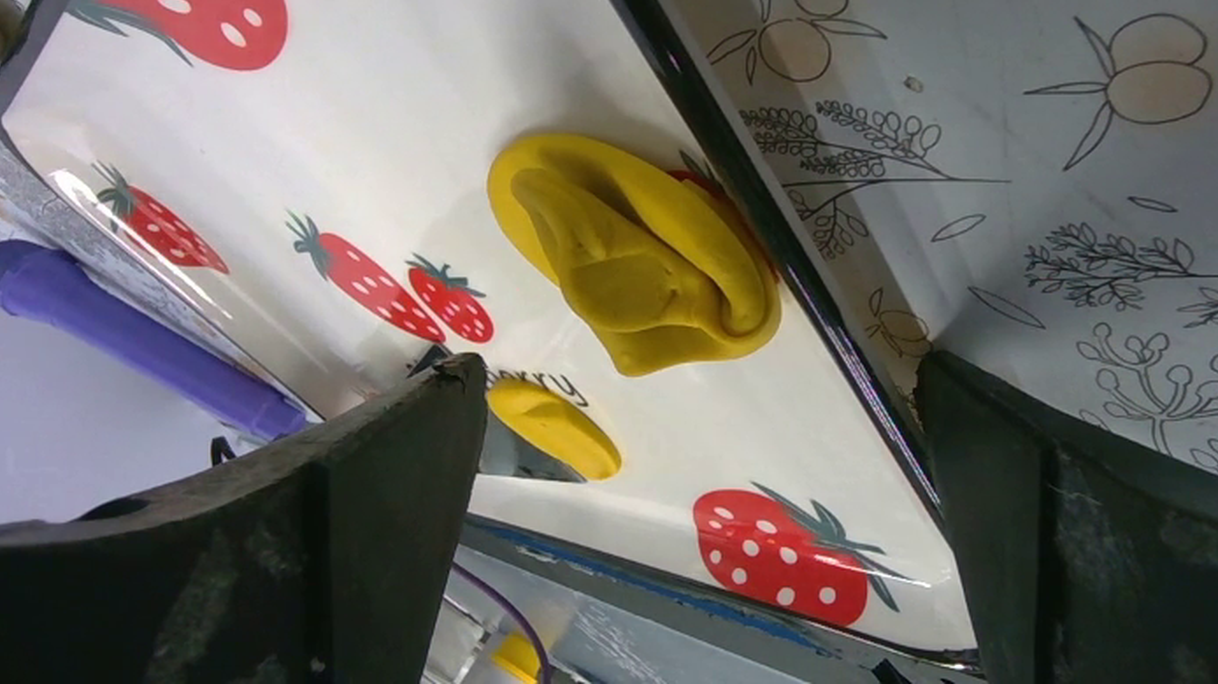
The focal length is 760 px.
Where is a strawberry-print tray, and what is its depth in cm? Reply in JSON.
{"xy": [306, 106], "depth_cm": 18.9}
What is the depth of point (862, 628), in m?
0.240
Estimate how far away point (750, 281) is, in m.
0.132
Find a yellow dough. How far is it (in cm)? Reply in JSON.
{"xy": [639, 253], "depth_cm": 13.4}
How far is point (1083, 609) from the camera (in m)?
0.084
